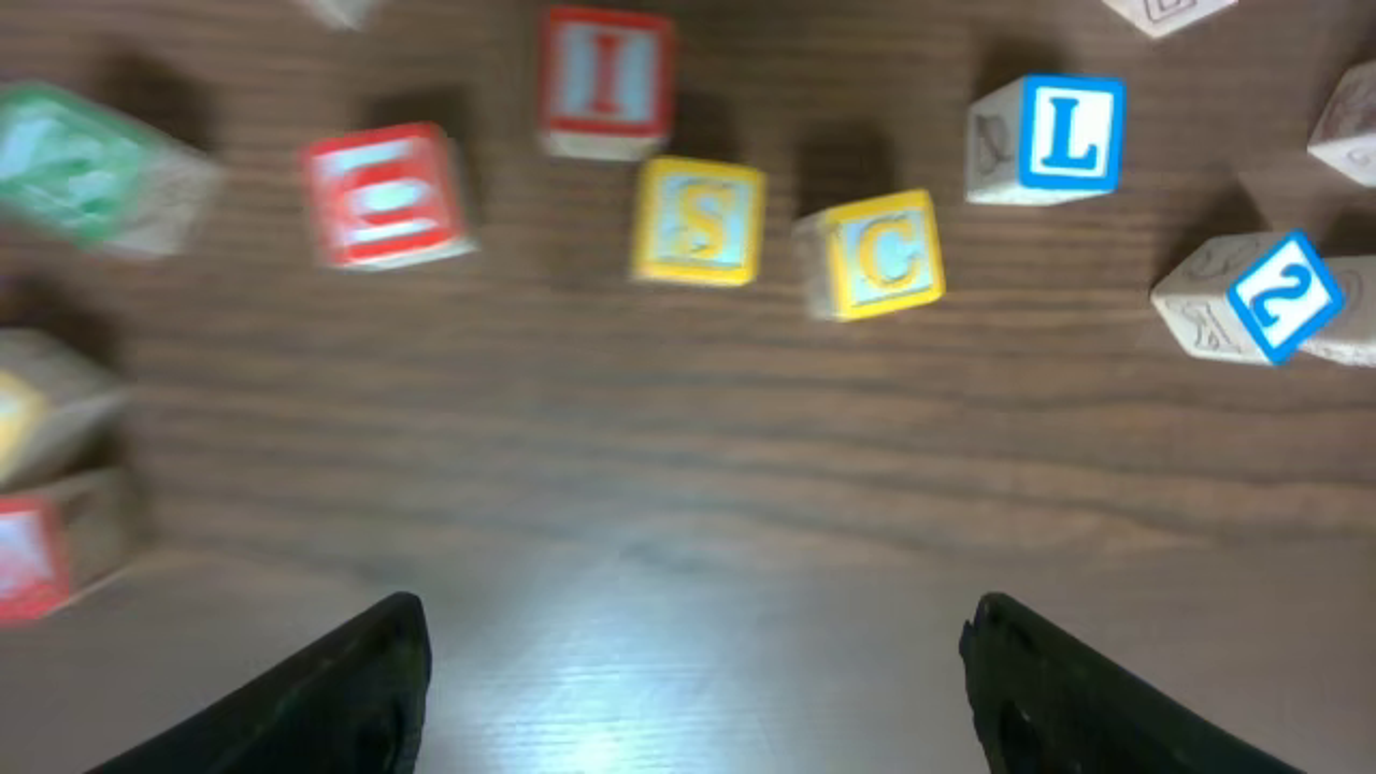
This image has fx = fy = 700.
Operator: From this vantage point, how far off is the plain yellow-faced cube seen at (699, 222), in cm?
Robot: about 18.0 centimetres
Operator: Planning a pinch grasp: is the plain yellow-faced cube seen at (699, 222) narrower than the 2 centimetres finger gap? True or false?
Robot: false
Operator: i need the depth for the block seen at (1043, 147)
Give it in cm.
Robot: about 18.8 centimetres
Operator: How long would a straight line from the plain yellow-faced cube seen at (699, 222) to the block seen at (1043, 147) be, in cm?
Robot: about 9.7 centimetres
